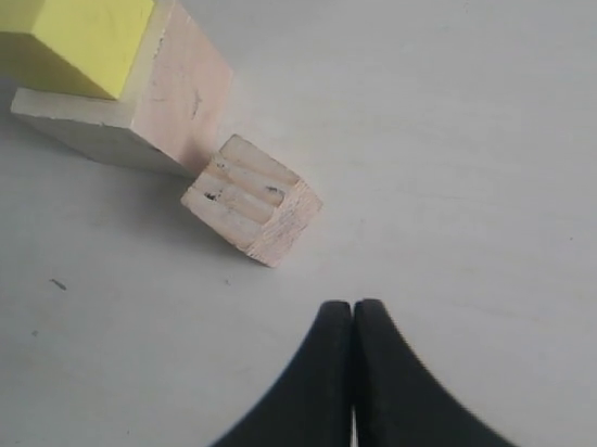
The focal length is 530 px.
Am I, at my fingertips, closer than 9 centimeters to the smallest pale cube at (x=256, y=202)?
A: Yes
B: No
=> B
Am I, at my fingertips, closer than 50 centimeters to the yellow cube at (x=76, y=12)?
A: No
B: Yes
=> B
Am I, at my fingertips, closer than 10 centimeters to the big pale block at (x=160, y=128)?
A: No
B: Yes
=> A
